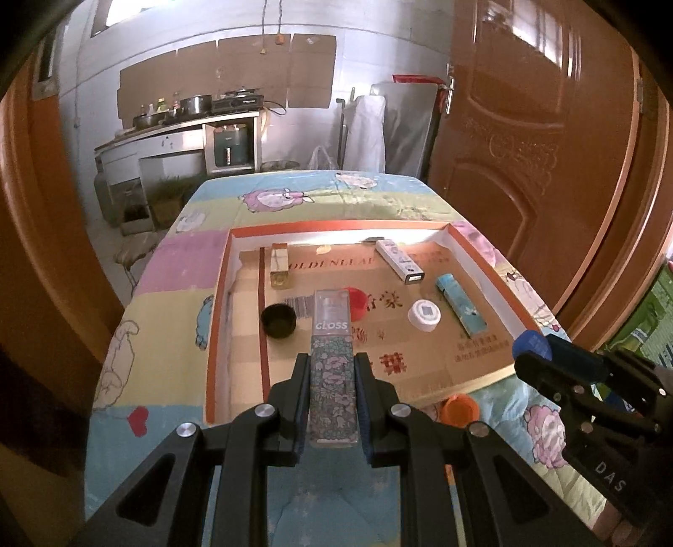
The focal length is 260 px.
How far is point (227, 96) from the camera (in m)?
1.13
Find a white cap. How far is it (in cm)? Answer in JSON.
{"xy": [424, 314], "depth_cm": 22.6}
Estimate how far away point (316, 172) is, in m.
0.55
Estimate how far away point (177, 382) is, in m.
0.17
